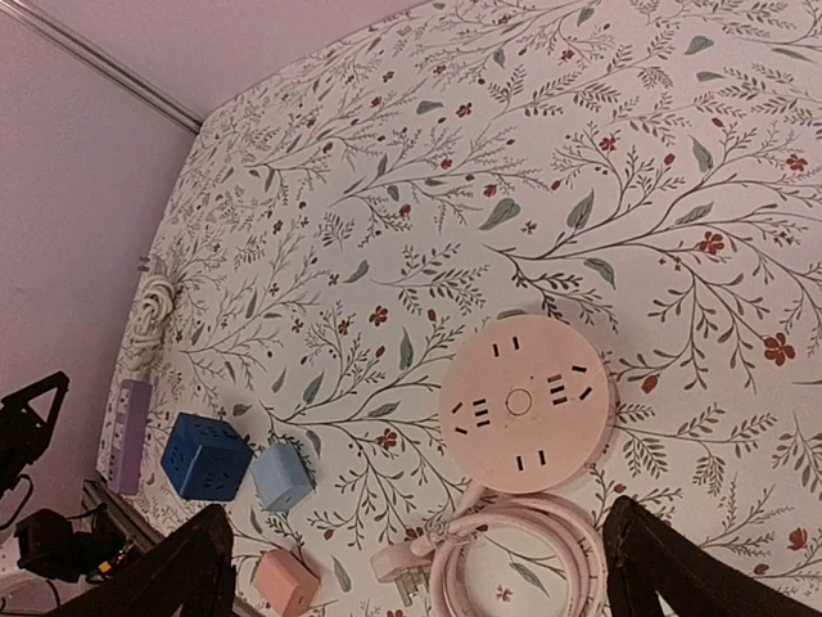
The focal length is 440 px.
- Calling sorted(objects, key=lambda o: o.y) on pixel coordinates with y pointing down, which is first, the plug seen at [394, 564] or the cube seen at [207, 459]?
a. the plug b. the cube
- b
- If the column index for the cube seen at [207, 459] were accidentally copied from the plug, would it be too small or too large, with columns numbered left to right?
a. too small b. too large
- b
- Swinging the camera right or left would put the cube seen at [207, 459] closer to the centre of view. Which is it?
a. left b. right
- a
- For the round pink power strip to switch to the other side of the gripper, must it move right or left in the camera's view?
a. left b. right
- a
- If the picture were reflected across its vertical centre line, is the plug then to the right or left of the round pink power strip?
a. left b. right
- b
- Would an on-camera flash light the cube seen at [207, 459] less strongly than the plug?
a. no b. yes
- b
